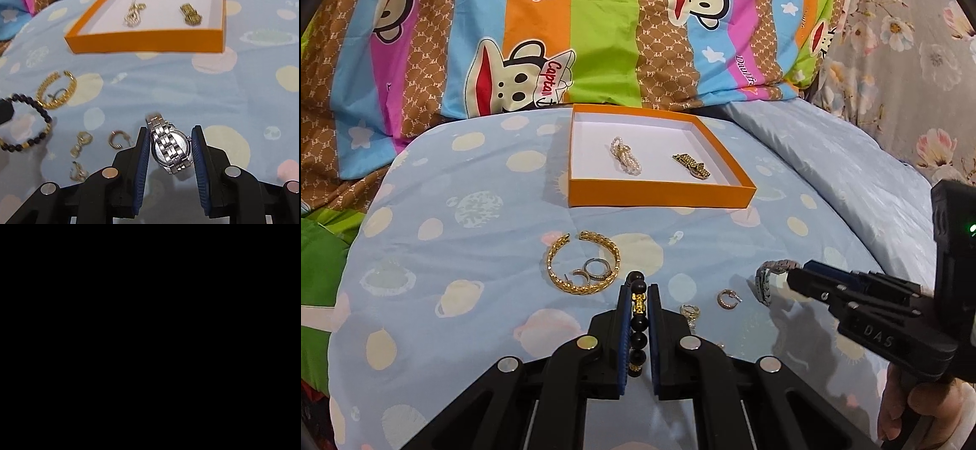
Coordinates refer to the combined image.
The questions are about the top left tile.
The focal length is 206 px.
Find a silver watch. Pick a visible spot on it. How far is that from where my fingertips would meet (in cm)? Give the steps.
Where the fingertips would meet: pixel (172, 140), depth ≈ 12.9 cm
Silver watch: pixel (171, 147), depth ≈ 12.3 cm
Ahead = object depth − fingertip depth = 12.3 − 12.9 = -0.6 cm
Right of the fingertips ≈ 0.0 cm
Down from the fingertips ≈ 0.3 cm
Straight-line distance = √(ahead² + right² + down²) = √((-0.6)² + 0.0² + 0.3²) = 0.7 cm
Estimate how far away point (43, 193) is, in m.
0.060
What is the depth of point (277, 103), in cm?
16.4
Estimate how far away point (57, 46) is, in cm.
30.1
